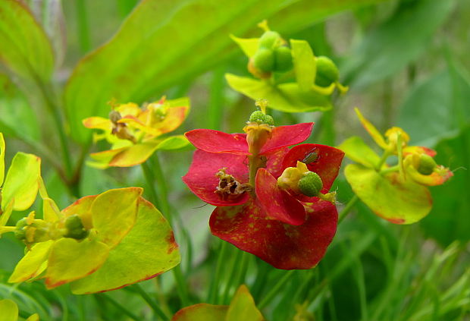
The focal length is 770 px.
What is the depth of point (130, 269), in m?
0.073
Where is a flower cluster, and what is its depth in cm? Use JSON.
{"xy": [267, 190], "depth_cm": 7.2}
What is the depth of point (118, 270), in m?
0.073
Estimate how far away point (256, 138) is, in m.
0.075
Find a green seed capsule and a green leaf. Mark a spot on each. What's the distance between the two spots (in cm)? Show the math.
Green seed capsule: at (326, 71), depth ≈ 9.2 cm
Green leaf: at (136, 253), depth ≈ 7.4 cm
Difference across the image ≈ 2.8 cm
Depth difference = 9.2 - 7.4 = 1.8 cm
Straight-line distance = √(difference across the image² + depth difference²) = √(2.8² + 1.8²) = 3.3 cm
